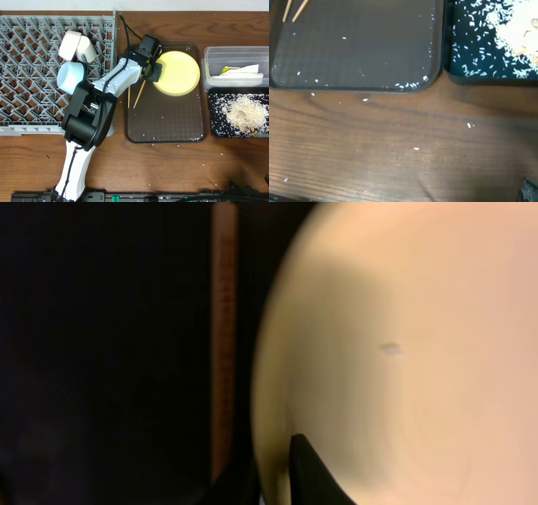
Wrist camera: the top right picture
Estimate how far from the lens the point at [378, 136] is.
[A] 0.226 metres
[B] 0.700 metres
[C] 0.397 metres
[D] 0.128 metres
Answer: [C] 0.397 metres
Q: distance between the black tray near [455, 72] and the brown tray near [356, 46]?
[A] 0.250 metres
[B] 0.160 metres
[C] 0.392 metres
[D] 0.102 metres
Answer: [B] 0.160 metres
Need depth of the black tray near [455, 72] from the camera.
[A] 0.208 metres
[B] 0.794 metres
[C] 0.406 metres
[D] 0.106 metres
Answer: [C] 0.406 metres
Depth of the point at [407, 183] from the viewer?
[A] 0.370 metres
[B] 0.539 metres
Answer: [A] 0.370 metres
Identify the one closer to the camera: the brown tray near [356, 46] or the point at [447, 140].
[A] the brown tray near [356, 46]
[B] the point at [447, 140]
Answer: [B] the point at [447, 140]
